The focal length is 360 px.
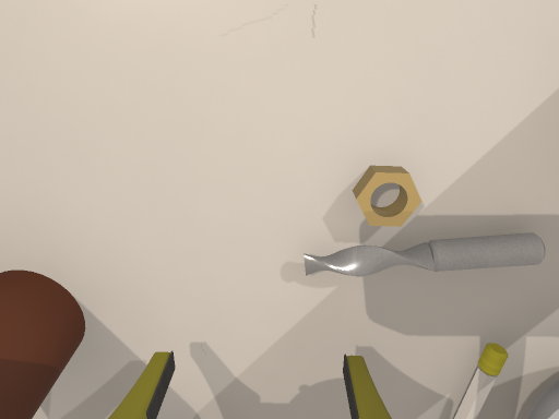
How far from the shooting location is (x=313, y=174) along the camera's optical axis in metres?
0.130

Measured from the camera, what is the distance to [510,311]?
0.147 metres

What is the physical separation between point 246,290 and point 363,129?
0.261ft

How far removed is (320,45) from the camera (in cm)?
11.5

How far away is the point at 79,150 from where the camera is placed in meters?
0.131

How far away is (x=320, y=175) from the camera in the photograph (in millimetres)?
130

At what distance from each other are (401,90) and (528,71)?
40 mm

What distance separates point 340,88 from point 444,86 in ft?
0.113

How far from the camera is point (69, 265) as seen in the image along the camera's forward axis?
0.149 m

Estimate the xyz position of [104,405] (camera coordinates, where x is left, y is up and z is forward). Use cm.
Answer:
(8.7, -9.7, 17.6)

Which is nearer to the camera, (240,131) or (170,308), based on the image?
(240,131)

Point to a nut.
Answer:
(397, 206)

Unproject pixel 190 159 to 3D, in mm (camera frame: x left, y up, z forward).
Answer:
(33, 18, 130)

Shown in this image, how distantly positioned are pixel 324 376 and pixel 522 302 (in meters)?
0.089

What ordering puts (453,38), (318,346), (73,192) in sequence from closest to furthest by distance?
(453,38) → (73,192) → (318,346)

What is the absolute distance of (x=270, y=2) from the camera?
112 mm

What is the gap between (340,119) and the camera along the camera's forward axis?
123 millimetres

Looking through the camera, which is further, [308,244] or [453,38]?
[308,244]
